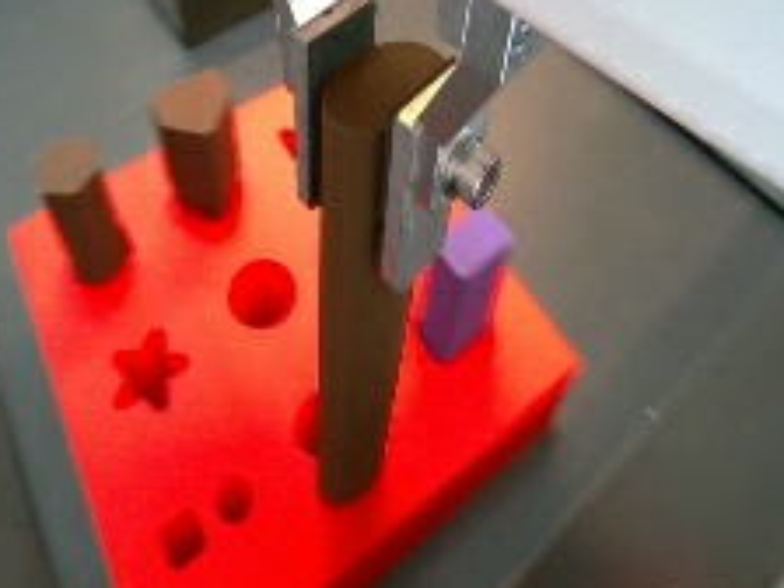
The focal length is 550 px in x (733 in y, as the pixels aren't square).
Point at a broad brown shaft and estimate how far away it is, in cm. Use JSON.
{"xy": [362, 320], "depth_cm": 15.9}
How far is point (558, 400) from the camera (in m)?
0.30
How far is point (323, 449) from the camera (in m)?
0.21
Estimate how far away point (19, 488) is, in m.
0.29
